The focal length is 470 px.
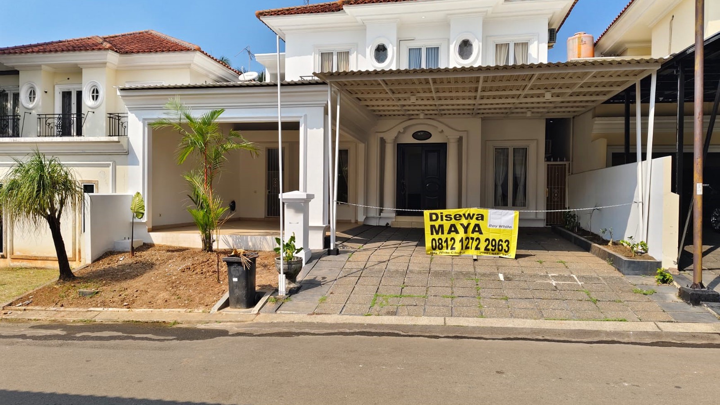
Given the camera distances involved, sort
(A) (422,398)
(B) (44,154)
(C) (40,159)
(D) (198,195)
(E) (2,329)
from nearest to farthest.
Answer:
(A) (422,398) < (E) (2,329) < (C) (40,159) < (D) (198,195) < (B) (44,154)

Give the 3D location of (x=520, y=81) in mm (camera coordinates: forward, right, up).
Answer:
(9703, 3309, 2487)

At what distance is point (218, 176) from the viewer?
15102 millimetres

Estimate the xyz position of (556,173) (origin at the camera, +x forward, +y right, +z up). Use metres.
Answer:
(15.23, 6.36, 0.92)

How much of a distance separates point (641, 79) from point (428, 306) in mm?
6302

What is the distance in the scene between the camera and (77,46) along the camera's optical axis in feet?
51.4

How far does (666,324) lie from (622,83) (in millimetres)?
5390

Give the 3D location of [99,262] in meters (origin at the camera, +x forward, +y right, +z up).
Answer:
(10.16, -5.61, -1.28)

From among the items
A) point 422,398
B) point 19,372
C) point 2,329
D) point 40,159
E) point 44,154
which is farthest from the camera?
point 44,154

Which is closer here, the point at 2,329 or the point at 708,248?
the point at 2,329

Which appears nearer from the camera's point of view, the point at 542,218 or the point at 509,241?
the point at 509,241

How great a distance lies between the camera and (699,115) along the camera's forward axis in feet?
22.9

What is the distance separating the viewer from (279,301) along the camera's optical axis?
7.50m

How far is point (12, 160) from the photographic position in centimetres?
1284

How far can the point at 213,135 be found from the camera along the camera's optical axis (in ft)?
32.9

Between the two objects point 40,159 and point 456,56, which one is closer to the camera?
point 40,159

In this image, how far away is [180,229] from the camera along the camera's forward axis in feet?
40.4

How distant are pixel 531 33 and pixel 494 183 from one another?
4627 mm

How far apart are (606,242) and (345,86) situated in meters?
6.59

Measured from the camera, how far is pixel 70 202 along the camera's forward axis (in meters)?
10.1

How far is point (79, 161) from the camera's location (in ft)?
41.3

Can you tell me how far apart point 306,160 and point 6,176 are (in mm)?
5681

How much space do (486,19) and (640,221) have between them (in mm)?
8277
